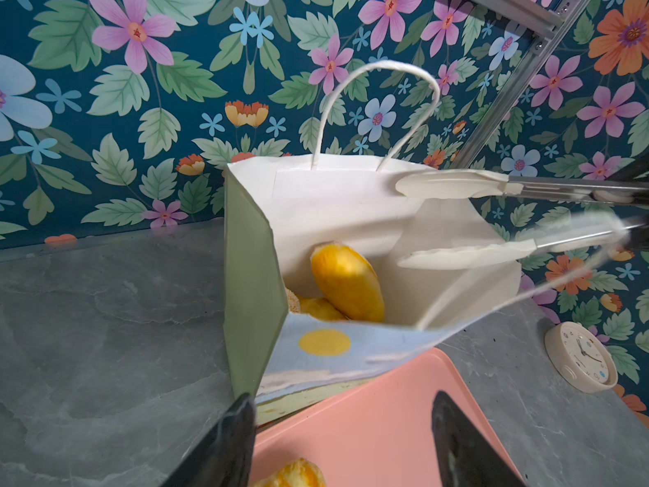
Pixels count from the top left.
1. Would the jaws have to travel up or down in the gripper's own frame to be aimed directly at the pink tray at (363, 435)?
down
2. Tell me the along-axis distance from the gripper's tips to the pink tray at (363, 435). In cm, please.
15.7
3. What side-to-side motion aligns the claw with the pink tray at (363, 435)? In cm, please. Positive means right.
2.6
